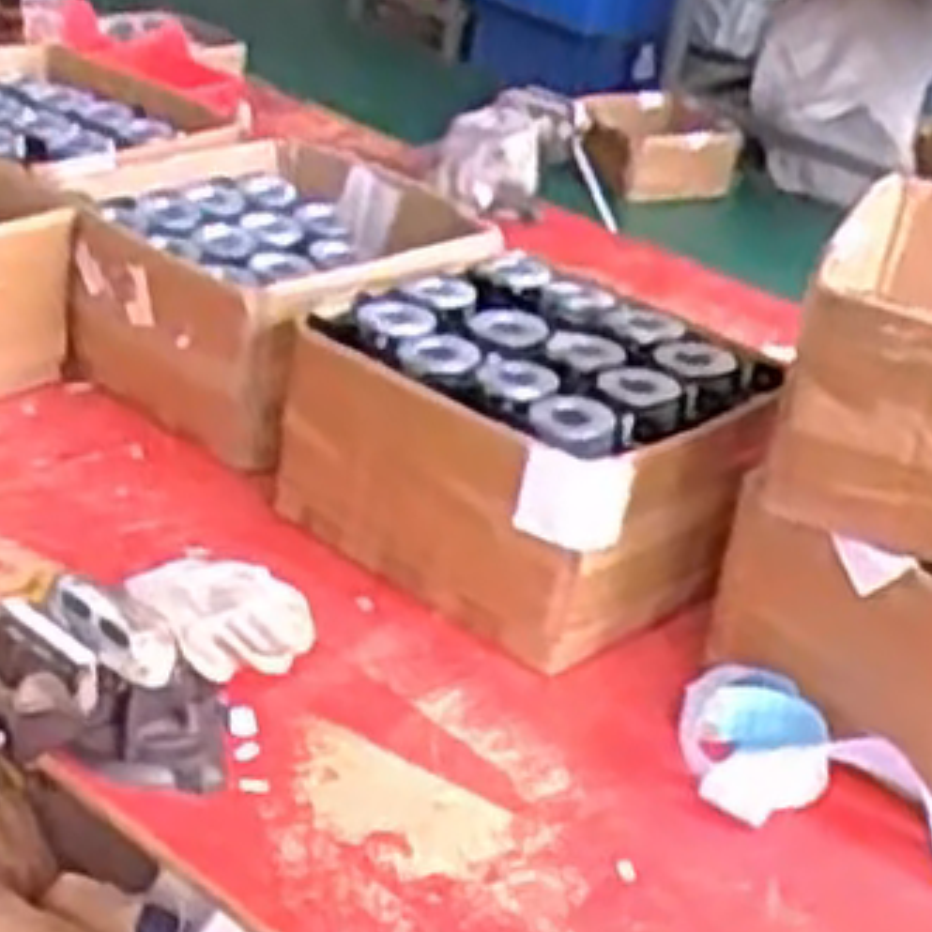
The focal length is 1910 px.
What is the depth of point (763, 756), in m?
1.31
